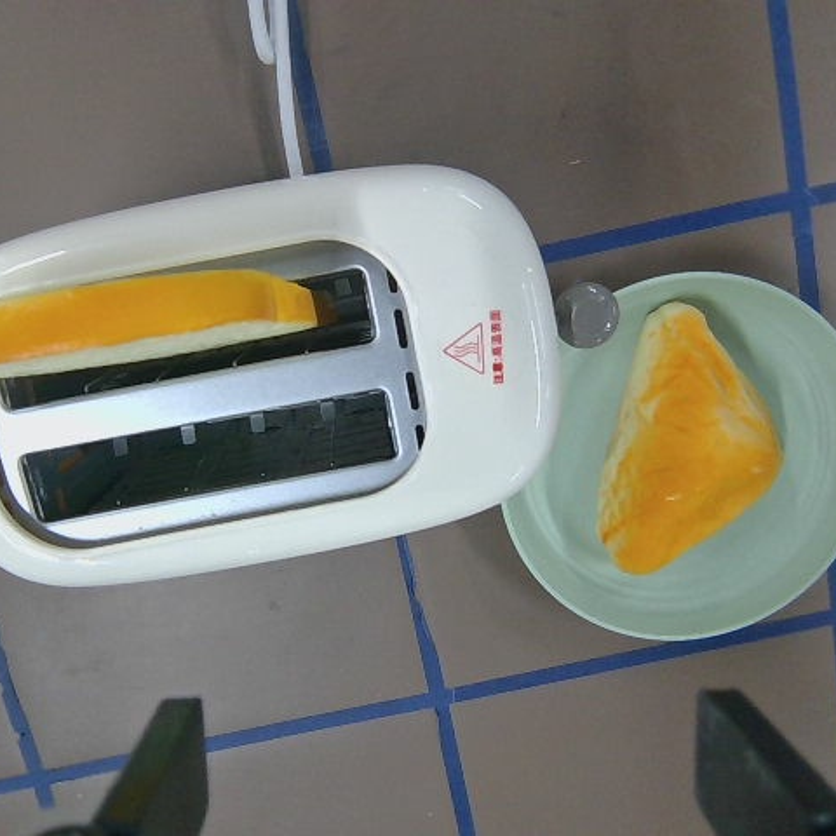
### In the eye-in-hand camera, how far vertically is the small silver knob from the gripper's approach line?
[A] up: 0.08 metres
[B] down: 0.08 metres
[A]

### left or right of the jaws: the small silver knob
[A] left
[B] right
[B]

### Does the TCP fall short of the small silver knob after 0.071 metres along its heading?
[A] Yes
[B] No
[A]

